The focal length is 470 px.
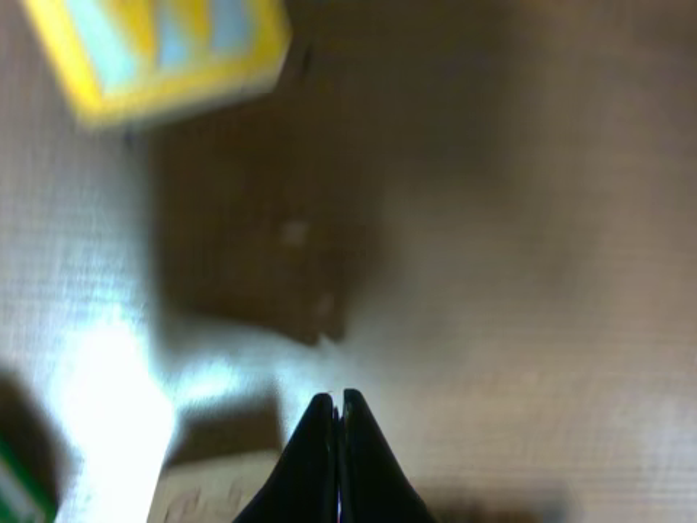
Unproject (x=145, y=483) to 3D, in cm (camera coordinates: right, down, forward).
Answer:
(-5.0, 5.4, 11.3)

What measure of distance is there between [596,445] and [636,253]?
5.6 centimetres

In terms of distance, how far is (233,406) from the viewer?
112 mm

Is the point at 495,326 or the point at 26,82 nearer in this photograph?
the point at 26,82

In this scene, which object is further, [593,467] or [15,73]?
[593,467]

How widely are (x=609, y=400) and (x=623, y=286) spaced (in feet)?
0.109

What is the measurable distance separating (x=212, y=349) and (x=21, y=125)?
59mm

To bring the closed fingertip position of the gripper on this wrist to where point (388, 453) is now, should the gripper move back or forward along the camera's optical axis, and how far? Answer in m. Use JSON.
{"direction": "back", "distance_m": 0.026}

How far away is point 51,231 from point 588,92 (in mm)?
119

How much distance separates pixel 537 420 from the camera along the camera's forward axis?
5.11 inches

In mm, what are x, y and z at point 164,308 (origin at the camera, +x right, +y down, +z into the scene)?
(-40, 10, 102)

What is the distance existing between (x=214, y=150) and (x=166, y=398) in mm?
58

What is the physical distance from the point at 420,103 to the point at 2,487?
12.1 cm

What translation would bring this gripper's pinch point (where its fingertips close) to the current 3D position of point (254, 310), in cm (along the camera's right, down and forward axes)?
(-1.7, -2.3, 1.1)

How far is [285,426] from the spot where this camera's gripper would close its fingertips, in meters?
0.025

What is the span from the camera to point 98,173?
92mm

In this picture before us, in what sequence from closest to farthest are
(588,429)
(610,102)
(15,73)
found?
(15,73), (610,102), (588,429)

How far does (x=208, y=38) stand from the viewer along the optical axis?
0.062 metres

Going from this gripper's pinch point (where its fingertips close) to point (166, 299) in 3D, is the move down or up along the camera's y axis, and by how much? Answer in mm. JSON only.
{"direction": "up", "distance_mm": 26}

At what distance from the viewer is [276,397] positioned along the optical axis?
0.371ft

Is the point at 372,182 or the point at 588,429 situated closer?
the point at 372,182

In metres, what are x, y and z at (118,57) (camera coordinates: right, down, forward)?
(-0.031, -0.027, 0.061)

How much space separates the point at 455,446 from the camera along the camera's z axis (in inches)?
5.00

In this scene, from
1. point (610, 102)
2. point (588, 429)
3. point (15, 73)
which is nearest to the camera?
point (15, 73)

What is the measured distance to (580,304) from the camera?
12.2 cm

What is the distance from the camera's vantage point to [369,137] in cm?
10.0

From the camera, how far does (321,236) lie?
4.10 inches
